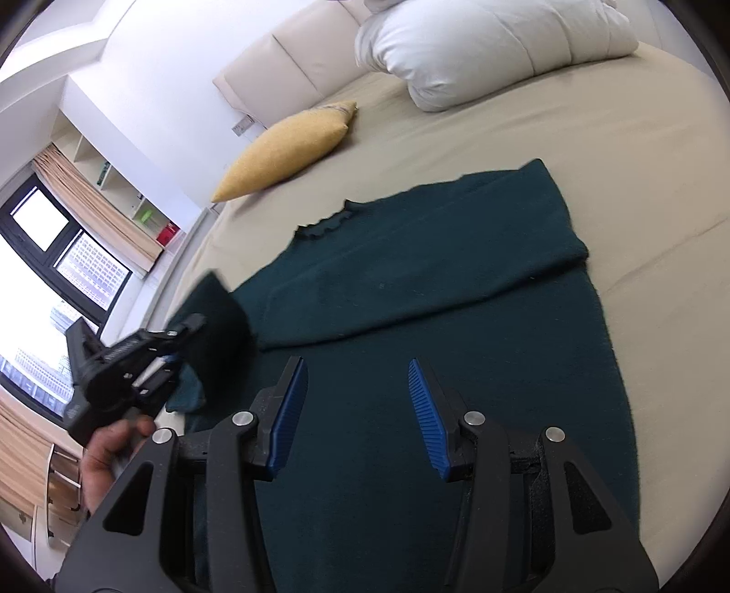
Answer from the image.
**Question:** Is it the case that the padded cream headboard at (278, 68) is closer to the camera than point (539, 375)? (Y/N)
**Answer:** N

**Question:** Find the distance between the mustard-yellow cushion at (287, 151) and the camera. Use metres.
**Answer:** 0.656

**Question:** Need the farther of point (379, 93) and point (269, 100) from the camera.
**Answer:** point (269, 100)

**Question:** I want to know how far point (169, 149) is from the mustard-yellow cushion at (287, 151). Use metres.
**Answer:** 1.953

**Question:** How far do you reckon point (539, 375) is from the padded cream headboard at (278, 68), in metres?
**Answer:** 2.081

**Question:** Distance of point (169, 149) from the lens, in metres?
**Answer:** 1.748

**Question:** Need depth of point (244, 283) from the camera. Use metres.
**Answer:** 0.470

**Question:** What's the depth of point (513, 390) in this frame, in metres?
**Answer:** 0.158

